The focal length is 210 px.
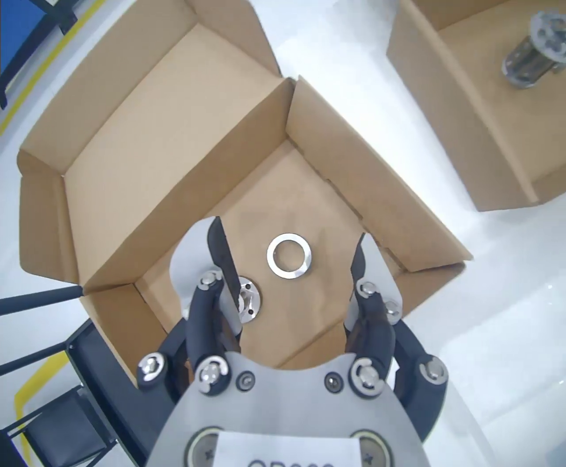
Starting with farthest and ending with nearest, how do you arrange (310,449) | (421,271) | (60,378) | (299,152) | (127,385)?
(60,378)
(127,385)
(299,152)
(421,271)
(310,449)

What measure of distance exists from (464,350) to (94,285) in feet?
1.373

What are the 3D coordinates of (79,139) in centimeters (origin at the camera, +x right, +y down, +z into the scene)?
(-28.7, -13.5, 28.3)

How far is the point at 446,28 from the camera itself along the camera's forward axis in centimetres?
21.0

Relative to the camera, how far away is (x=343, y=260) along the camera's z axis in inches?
9.44

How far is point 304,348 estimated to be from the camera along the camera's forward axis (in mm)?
243

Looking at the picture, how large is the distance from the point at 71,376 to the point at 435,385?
184.1 cm

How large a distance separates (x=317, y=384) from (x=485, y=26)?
0.384 metres

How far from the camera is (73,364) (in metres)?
0.556

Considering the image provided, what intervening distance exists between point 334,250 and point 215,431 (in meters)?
0.207

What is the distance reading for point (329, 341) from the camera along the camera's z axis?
0.220 metres

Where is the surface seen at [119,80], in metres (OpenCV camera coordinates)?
(-0.212, -0.201, 0.259)

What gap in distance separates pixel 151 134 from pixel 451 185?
34.4 cm

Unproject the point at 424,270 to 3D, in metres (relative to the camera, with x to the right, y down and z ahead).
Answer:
(0.138, 0.035, 0.200)

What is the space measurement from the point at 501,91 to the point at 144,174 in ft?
1.315

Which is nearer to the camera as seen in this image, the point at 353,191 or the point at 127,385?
the point at 353,191

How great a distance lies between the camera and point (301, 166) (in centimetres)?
24.7

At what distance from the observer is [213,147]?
7.55 inches

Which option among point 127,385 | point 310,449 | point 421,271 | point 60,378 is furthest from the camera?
point 60,378

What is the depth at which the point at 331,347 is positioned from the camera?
206 millimetres

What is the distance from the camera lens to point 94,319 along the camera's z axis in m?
0.215

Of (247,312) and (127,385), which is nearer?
(247,312)

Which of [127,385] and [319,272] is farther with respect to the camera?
[127,385]
